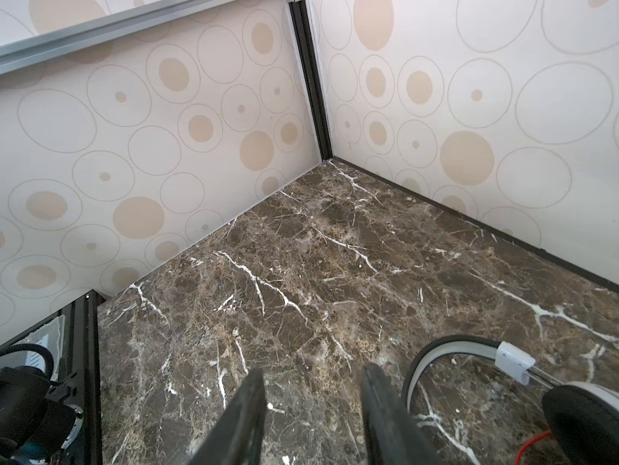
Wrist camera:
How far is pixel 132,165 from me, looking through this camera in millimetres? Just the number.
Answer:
583
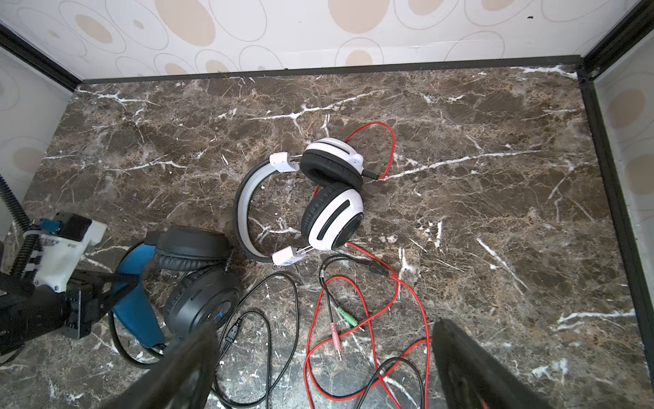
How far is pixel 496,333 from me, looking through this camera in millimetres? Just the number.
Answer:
307
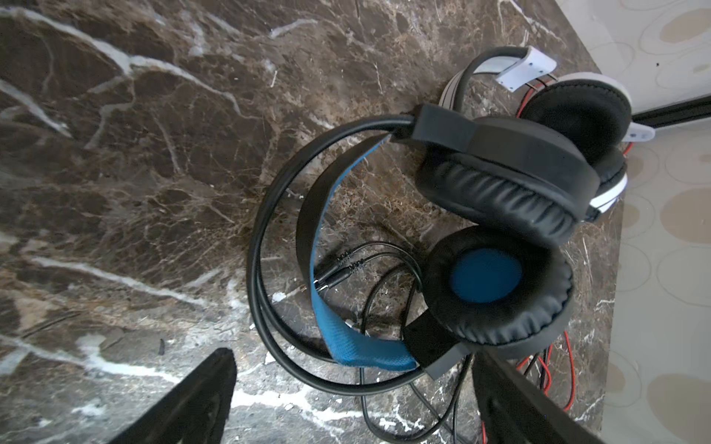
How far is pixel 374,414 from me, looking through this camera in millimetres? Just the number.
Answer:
220
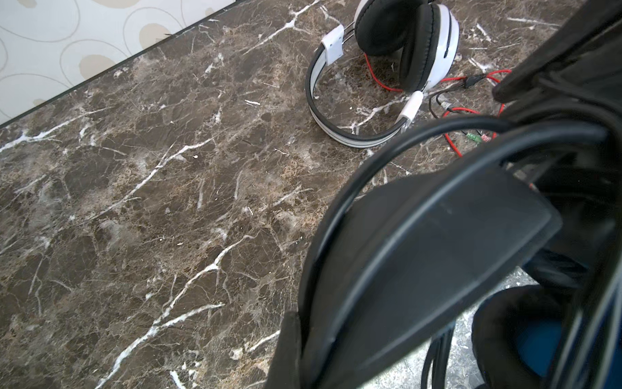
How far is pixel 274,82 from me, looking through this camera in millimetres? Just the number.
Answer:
375
